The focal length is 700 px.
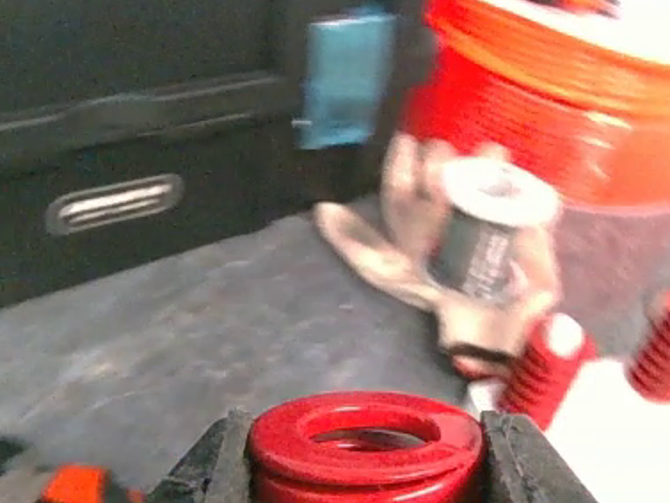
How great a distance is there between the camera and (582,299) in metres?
0.422

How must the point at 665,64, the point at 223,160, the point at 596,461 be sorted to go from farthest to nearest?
the point at 665,64
the point at 223,160
the point at 596,461

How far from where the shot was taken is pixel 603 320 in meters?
0.410

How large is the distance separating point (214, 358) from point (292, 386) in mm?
42

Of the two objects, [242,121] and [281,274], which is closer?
[242,121]

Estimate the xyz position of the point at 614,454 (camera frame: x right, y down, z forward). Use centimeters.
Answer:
(13.0, 9.4, 31.5)

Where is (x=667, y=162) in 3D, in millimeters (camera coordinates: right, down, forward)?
(239, -64, 481)

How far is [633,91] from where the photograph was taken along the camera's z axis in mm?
436

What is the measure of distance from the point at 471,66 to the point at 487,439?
1.343 ft

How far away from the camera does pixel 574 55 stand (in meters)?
0.427

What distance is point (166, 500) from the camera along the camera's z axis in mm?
72

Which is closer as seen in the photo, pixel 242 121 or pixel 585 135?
pixel 242 121

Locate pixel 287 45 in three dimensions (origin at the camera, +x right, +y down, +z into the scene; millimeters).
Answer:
(-23, -99, 332)

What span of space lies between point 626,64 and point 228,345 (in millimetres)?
299

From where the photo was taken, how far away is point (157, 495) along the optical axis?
7.3cm

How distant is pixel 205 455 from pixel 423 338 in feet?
1.004

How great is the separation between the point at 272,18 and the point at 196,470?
0.923 feet

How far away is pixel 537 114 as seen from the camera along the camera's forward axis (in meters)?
0.460

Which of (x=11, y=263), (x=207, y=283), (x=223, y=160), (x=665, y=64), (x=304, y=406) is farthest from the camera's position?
(x=665, y=64)

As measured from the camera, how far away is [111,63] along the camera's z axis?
0.963 feet

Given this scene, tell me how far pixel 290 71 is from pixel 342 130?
0.055 meters

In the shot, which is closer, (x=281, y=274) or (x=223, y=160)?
(x=223, y=160)

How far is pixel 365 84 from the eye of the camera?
37.4cm
